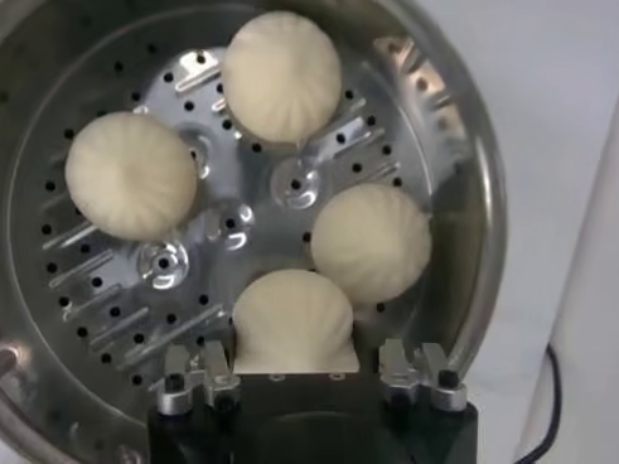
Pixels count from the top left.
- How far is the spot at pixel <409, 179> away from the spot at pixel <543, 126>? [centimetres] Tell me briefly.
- I get 27.5 cm.
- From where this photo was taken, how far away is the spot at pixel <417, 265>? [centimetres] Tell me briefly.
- It's roughly 25.0 cm from the lens.
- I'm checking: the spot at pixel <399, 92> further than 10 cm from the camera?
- Yes
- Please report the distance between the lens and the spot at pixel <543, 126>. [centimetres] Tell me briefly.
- 47.2 cm from the camera.
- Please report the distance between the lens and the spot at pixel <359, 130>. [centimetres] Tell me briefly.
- Approximately 28.6 cm.
